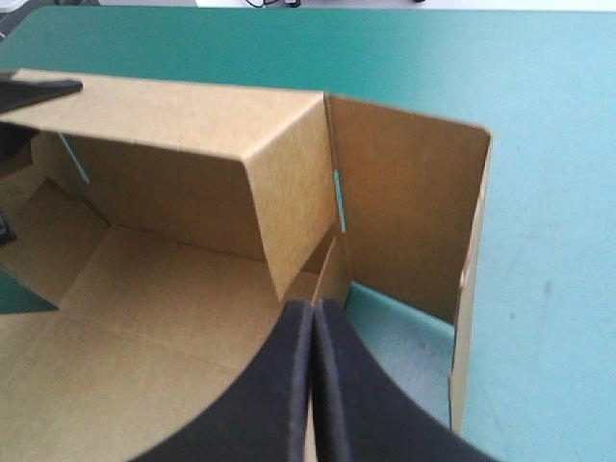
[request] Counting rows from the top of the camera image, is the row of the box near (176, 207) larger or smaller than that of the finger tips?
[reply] smaller
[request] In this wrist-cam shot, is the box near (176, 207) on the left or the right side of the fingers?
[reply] left
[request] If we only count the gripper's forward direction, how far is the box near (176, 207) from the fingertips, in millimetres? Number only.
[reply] 305
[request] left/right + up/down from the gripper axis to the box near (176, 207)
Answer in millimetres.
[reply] left: 122, down: 80
